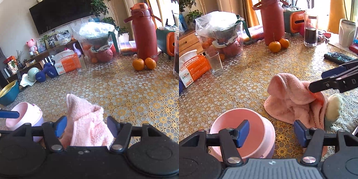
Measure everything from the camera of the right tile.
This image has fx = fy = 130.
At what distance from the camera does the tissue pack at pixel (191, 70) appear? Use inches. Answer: Around 15.9 in
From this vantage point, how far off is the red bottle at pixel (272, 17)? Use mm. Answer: Around 484 mm
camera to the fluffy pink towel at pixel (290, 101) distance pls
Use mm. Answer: Around 264 mm
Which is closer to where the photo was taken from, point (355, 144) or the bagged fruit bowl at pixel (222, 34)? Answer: Point (355, 144)
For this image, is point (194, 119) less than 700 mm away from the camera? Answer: Yes
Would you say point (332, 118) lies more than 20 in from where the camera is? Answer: No
